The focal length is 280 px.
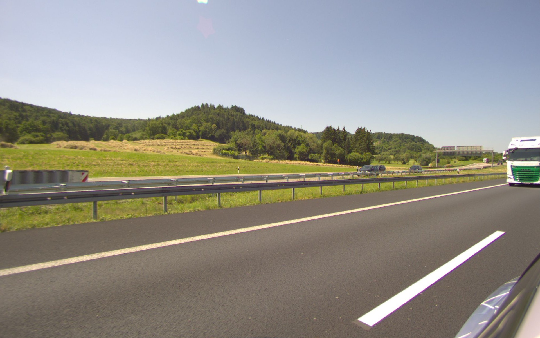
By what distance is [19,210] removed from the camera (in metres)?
8.00

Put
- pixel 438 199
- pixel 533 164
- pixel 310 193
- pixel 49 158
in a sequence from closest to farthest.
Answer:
pixel 438 199 → pixel 310 193 → pixel 533 164 → pixel 49 158

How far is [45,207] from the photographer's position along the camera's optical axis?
27.7 ft

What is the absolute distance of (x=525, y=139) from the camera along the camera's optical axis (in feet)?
72.4

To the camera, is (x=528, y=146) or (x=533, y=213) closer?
(x=533, y=213)

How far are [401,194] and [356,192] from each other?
2287 mm

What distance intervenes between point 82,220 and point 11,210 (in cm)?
247

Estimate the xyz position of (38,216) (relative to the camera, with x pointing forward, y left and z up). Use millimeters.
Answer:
(7796, 6359, -1364)

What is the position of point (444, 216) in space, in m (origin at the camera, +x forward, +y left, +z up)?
(8.30, -5.30, -1.46)

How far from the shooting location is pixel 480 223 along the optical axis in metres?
7.31

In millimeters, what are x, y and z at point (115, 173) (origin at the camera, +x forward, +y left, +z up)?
(30031, 16207, -849)

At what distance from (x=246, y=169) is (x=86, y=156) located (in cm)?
2145

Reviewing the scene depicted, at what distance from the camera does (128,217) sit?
7982 mm

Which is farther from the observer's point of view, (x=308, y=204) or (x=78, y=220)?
(x=308, y=204)

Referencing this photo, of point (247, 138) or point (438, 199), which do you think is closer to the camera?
point (438, 199)

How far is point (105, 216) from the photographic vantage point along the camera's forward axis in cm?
812

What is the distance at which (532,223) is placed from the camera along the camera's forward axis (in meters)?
7.31

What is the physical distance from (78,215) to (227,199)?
6.08 metres

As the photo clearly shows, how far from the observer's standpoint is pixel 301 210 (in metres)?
9.29

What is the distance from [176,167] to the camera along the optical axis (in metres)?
36.5

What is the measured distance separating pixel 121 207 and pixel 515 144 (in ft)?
92.1

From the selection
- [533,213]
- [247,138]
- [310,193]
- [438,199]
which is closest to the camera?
[533,213]

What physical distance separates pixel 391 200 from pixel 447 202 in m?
2.13
